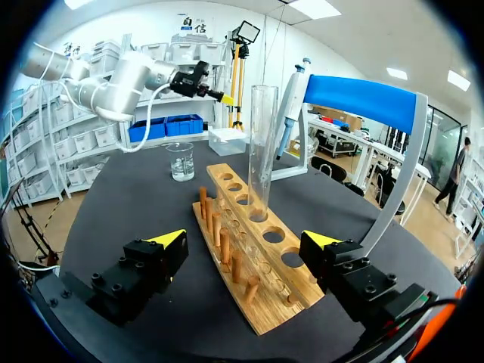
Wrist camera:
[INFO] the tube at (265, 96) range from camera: 104 mm
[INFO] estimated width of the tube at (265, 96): 19 mm
